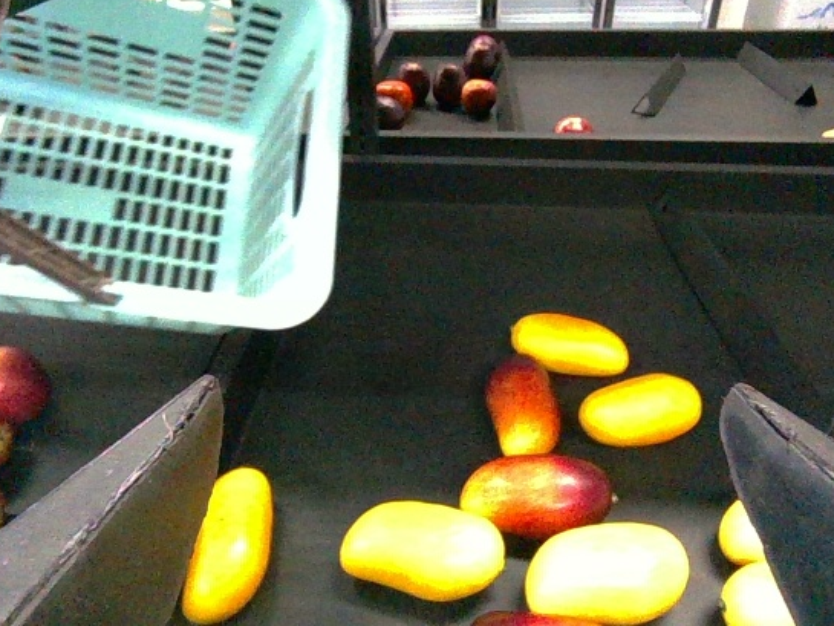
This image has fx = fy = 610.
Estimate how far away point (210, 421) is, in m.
0.095
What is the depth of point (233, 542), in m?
0.464
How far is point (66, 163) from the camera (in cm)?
55.0
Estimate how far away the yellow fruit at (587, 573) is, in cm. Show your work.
True size ≈ 11.5 cm
Opposite edges: (527, 573), (687, 573)
Size in the image = 687 − 527 = 160 px
Distance = focal length × true size ÷ size in the image = 610 × 11.5 ÷ 160 = 43.8 cm
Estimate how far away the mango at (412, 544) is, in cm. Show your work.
True size ≈ 11.6 cm
Opposite edges: (352, 525), (499, 573)
Size in the image = √((499 − 352)² + (573 − 525)²) = 155 px
Distance = focal length × true size ÷ size in the image = 610 × 11.6 ÷ 155 = 45.7 cm
